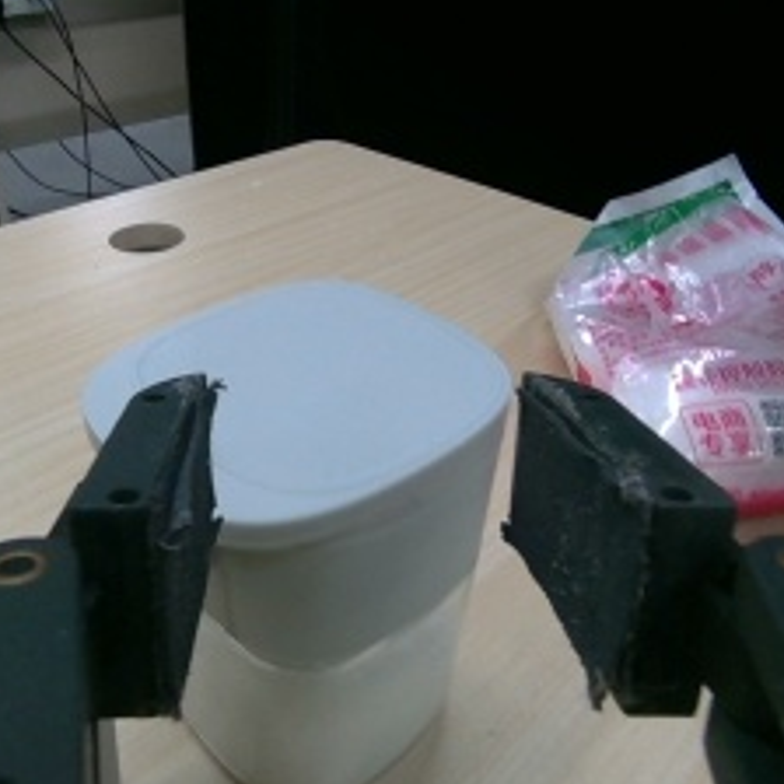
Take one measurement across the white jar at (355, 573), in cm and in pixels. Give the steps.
Real span ≈ 12.5 cm
Opposite edges: (262, 290), (410, 739)
Apparent span = √((410 - 262)² + (739 - 290)²) = 473 px
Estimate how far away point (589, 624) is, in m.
0.084
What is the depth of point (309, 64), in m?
1.324
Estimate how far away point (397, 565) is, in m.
0.153
